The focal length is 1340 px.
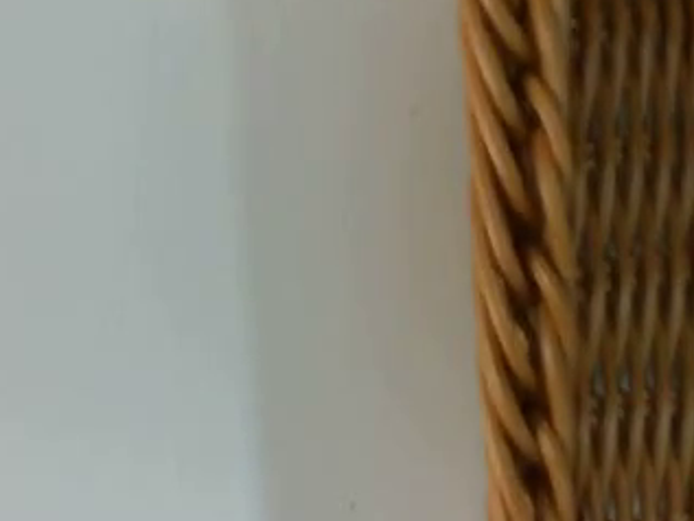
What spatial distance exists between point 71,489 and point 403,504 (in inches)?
2.39

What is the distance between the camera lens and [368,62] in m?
0.256

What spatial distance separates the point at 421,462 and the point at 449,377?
1.7 centimetres

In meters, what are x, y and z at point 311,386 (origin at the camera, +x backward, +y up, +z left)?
(-0.252, -0.023, 0.007)

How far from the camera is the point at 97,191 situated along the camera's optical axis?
244mm

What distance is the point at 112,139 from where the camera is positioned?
0.245 meters

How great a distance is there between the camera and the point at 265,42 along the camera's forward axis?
9.89 inches

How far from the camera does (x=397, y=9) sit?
257 mm

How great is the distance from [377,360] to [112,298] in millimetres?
49

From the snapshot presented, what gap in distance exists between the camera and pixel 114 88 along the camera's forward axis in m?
0.245

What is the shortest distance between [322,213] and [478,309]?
2.48 inches

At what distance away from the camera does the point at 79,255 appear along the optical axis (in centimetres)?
24.3

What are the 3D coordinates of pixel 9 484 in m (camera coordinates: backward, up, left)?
(-0.240, -0.039, 0.058)

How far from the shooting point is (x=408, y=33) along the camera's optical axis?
0.257 metres

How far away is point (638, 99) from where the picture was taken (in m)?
0.253

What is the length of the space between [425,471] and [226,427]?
0.128ft

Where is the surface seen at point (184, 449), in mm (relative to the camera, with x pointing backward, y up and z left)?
(-246, -34, 29)

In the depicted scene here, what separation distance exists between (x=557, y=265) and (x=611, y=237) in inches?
2.40
